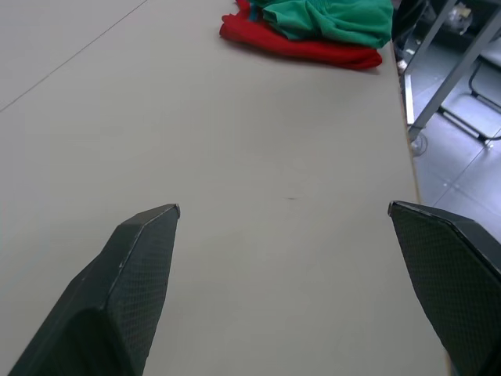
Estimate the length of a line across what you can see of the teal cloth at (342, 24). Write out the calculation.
Physical size ≈ 17.1 cm
Endpoints: (269, 24), (391, 24)
Size in pixels = 391 - 269 = 122 px
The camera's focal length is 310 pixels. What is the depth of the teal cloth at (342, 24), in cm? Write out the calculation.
Distance = focal length * physical size / size in pixels = 310 * 17.1 / 122 = 43.5 cm
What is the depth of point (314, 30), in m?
0.42
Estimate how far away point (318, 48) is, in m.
0.41
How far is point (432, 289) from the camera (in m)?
0.08
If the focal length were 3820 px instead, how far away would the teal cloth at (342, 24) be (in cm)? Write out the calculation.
Distance = focal length * physical size / size in pixels = 3820 * 17.1 / 122 = 535.4 cm
